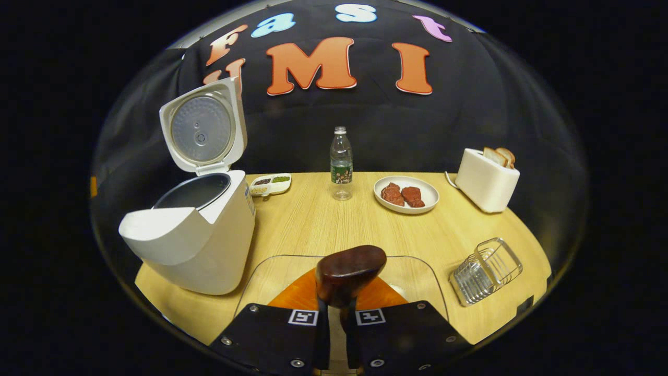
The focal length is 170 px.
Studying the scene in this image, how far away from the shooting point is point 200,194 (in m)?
0.317

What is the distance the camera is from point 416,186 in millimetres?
518

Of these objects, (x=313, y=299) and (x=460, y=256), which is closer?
(x=313, y=299)

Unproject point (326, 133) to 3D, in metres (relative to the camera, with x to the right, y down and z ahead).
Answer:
(-0.033, -0.268, 0.645)

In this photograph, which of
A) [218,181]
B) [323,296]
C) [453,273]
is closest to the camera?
[323,296]

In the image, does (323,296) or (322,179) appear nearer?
(323,296)

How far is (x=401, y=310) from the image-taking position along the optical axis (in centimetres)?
6.3

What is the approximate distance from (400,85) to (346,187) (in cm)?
51.0

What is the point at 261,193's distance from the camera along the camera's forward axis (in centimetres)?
54.4

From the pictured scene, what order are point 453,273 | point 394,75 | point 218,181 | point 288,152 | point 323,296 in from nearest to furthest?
1. point 323,296
2. point 453,273
3. point 218,181
4. point 394,75
5. point 288,152

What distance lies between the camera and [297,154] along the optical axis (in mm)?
709

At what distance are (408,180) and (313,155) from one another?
40.8 centimetres

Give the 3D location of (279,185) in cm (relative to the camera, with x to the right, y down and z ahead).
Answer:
(-20.5, -2.8, 59.4)

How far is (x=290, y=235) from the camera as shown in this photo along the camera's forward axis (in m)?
0.359

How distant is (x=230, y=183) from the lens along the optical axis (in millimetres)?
280

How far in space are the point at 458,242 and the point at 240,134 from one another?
1.802ft

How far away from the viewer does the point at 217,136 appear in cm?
28.6

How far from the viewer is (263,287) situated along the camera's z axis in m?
0.226

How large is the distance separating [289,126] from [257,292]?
66.0cm

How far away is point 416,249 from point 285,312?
0.303m

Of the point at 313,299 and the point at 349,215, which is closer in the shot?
the point at 313,299

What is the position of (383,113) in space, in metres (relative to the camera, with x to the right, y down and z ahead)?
(0.193, -0.352, 0.573)

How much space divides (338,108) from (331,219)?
0.475 metres
